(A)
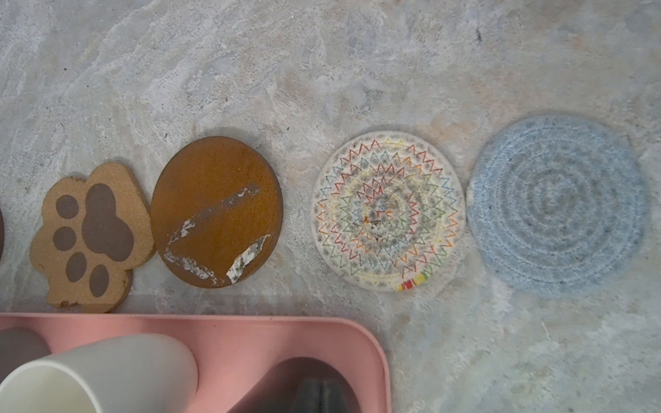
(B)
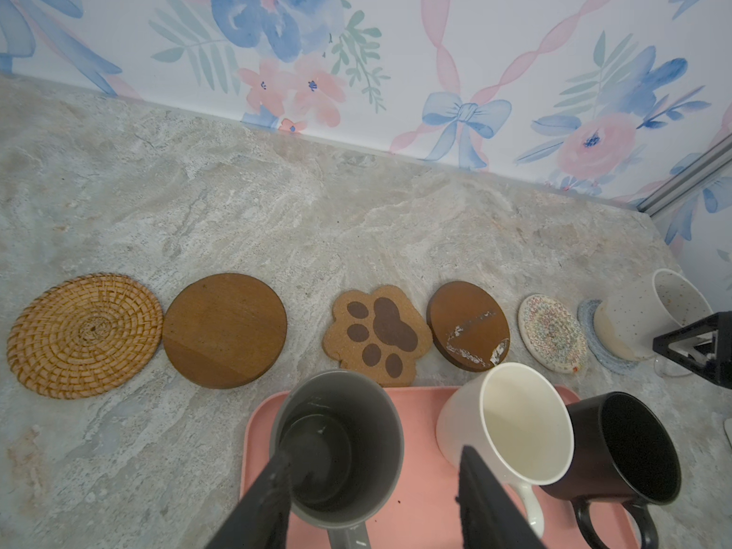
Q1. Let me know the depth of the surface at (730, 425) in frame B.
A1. 41.3 centimeters

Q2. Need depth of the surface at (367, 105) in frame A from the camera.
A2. 27.0 centimeters

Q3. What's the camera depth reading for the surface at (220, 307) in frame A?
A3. 28.6 centimeters

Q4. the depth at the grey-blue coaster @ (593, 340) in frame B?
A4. 42.0 centimeters

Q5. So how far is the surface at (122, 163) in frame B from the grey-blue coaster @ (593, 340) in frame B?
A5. 61.8 centimeters

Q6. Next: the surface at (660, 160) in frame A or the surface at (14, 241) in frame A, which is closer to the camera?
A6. The surface at (660, 160) in frame A

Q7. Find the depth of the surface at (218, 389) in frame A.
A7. 27.9 centimeters

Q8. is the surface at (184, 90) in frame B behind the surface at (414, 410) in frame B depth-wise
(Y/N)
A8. Y

